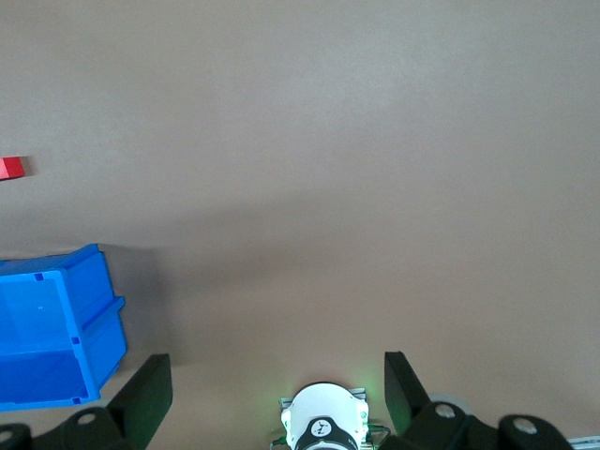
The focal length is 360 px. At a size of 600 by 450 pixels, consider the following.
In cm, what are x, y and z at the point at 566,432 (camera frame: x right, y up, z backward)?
(57.9, -45.2, -78.9)

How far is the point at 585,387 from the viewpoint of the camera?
759 mm

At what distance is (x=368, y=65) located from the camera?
613mm

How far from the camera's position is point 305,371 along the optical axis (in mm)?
772

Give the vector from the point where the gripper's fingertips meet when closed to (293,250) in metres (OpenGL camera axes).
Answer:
(-0.006, 0.013, -0.539)

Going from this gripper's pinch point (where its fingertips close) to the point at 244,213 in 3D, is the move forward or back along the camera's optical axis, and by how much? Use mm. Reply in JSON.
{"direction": "forward", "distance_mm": 523}

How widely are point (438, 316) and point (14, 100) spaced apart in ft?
2.93

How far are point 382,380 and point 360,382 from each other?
4.6 cm

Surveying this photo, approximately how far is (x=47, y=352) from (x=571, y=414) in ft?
3.69

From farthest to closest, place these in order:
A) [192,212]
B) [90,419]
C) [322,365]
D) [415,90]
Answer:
[322,365]
[192,212]
[415,90]
[90,419]

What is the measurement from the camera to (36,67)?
24.86 inches

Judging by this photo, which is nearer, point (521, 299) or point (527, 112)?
point (527, 112)

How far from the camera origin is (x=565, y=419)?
781mm

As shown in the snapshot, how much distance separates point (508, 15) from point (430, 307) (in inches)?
20.88

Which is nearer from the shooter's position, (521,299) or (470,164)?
(470,164)

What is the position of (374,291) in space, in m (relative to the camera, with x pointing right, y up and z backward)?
(0.143, -0.128, -0.719)

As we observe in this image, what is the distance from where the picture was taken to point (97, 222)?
702mm

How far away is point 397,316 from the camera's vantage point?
73.1 centimetres

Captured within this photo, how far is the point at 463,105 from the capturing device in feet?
2.05

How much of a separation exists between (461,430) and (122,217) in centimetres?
72.0

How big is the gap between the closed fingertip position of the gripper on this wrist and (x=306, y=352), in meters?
0.63

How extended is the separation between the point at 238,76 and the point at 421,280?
1.670ft

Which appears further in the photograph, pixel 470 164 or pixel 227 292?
pixel 227 292

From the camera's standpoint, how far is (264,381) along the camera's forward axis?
782 millimetres

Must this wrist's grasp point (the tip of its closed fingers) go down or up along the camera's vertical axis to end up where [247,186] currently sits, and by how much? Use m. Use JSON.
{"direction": "up", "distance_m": 0.135}

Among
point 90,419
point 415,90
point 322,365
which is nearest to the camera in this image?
point 90,419

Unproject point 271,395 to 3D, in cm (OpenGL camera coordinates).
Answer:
(-6.8, -36.9, -79.1)
